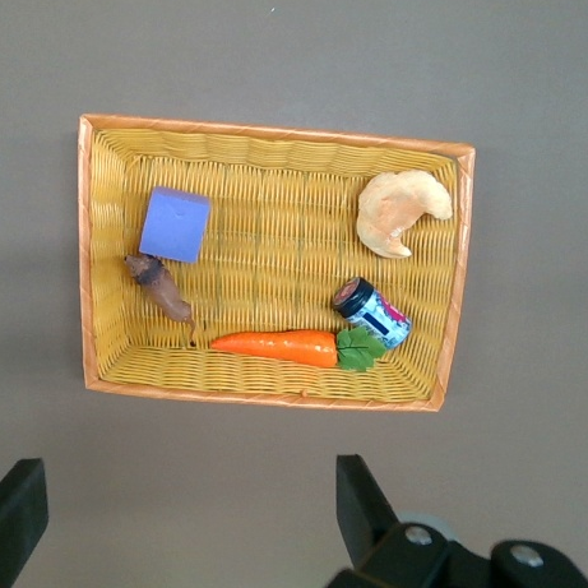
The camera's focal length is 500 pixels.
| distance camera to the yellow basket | 492 mm |
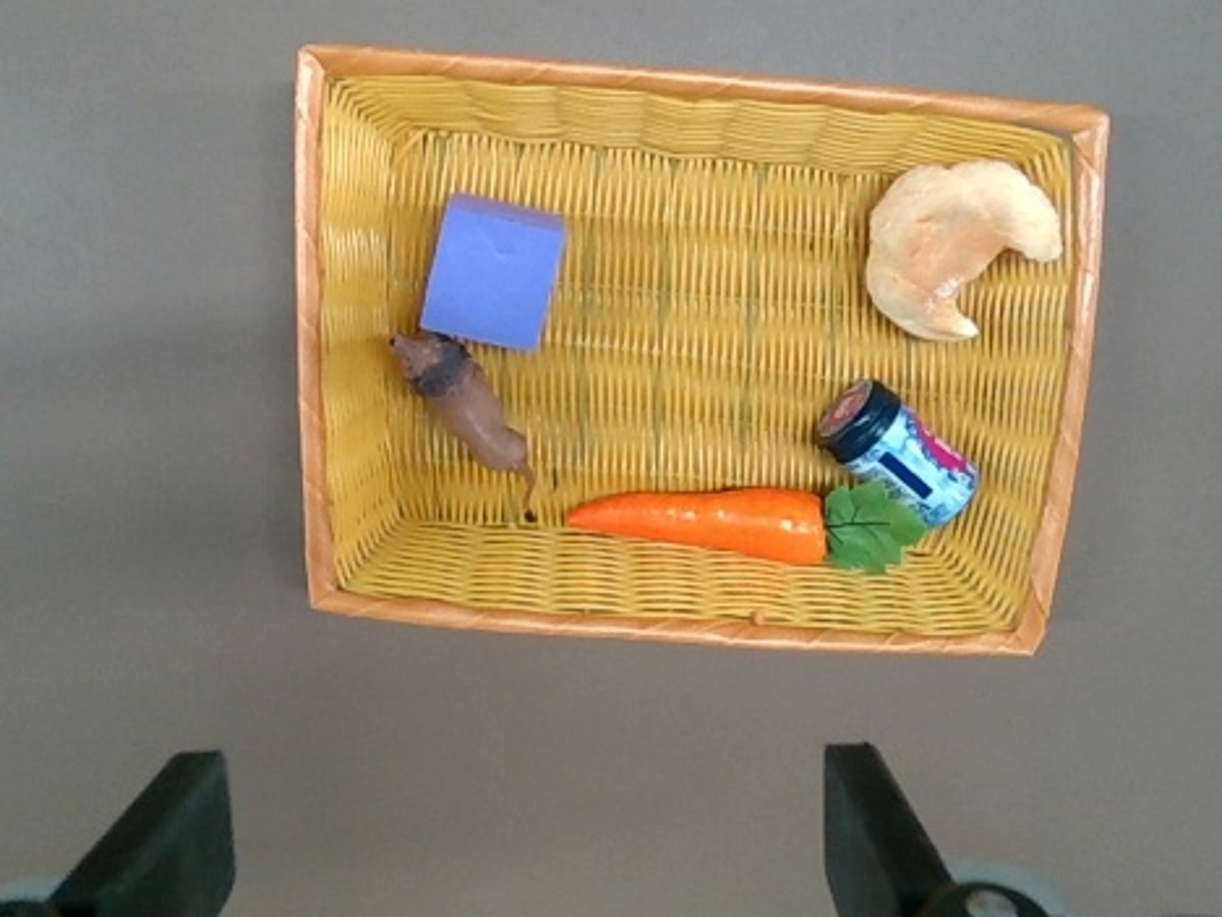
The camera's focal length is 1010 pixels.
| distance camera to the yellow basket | 493 mm |
